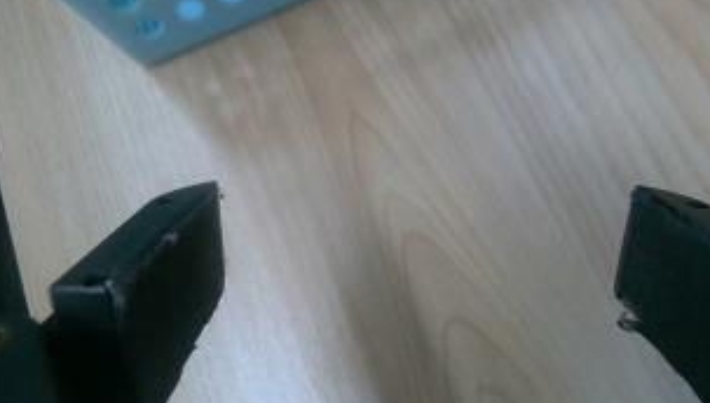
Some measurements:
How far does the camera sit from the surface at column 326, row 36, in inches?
7.4
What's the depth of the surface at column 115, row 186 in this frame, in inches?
7.1
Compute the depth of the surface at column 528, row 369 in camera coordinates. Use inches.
6.0
